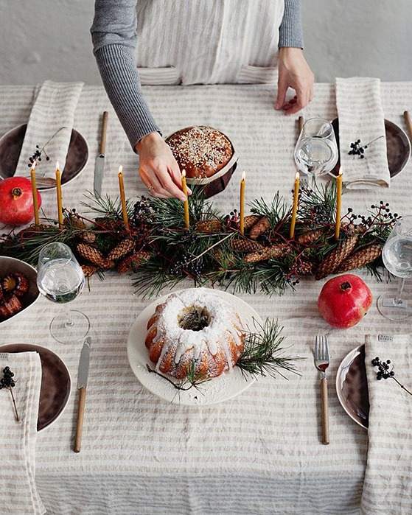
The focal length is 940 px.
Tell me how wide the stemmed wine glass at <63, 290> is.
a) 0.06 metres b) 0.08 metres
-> b
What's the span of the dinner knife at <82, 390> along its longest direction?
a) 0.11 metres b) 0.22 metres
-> b
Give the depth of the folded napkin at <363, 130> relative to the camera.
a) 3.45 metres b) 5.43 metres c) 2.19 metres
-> c
